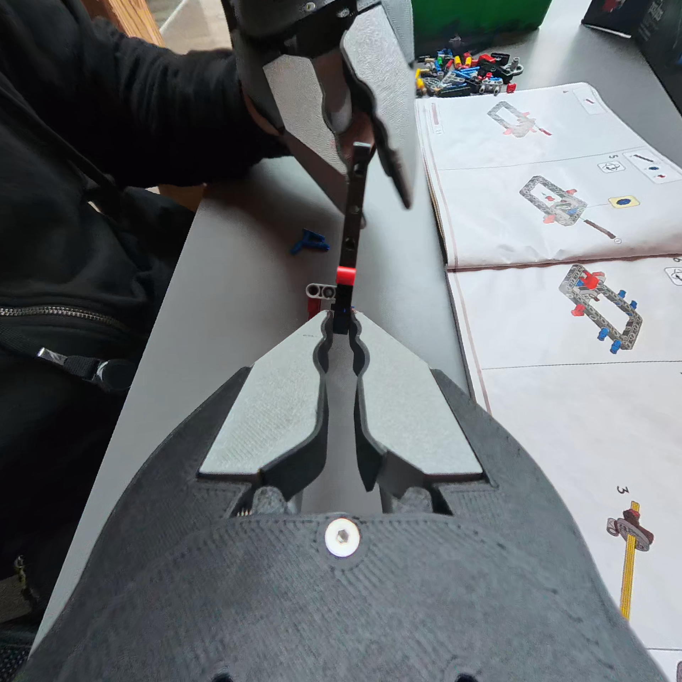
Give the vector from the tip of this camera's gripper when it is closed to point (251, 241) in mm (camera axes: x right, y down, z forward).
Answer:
(-85, -82, 121)

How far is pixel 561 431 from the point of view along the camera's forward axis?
0.168 metres

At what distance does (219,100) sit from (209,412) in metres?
0.308

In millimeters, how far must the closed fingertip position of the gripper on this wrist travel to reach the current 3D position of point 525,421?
130

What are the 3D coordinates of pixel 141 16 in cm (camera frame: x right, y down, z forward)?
(-47.7, -77.7, 68.5)

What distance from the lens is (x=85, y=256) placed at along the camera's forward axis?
24.6 centimetres

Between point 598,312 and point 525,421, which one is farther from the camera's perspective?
point 598,312

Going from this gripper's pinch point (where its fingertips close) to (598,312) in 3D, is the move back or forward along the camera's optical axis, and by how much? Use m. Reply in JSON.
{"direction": "forward", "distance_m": 0.045}

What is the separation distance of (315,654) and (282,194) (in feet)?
1.089

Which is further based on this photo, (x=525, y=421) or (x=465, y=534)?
(x=525, y=421)

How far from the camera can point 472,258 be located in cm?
22.4

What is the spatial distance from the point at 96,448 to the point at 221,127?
315 millimetres

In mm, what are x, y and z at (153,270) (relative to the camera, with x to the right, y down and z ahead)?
(-189, -71, 289)

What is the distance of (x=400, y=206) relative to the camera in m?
0.273

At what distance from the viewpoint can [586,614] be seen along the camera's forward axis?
45 mm

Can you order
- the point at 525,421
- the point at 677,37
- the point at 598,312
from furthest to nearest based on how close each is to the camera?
the point at 677,37, the point at 598,312, the point at 525,421

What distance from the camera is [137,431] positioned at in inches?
7.89

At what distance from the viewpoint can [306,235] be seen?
262 millimetres

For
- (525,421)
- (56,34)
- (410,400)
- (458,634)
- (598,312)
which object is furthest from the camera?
(56,34)

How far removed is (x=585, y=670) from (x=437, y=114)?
0.427 meters

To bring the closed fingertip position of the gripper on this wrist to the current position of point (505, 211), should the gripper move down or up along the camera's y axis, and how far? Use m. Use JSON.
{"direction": "up", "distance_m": 0.098}

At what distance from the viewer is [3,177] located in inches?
7.93

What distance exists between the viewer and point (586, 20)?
1.255 feet

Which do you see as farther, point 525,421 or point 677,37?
point 677,37

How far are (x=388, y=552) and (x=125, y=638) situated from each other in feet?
0.127

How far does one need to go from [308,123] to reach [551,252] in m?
0.198

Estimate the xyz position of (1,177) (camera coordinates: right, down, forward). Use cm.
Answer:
(-23.8, -11.5, 20.1)
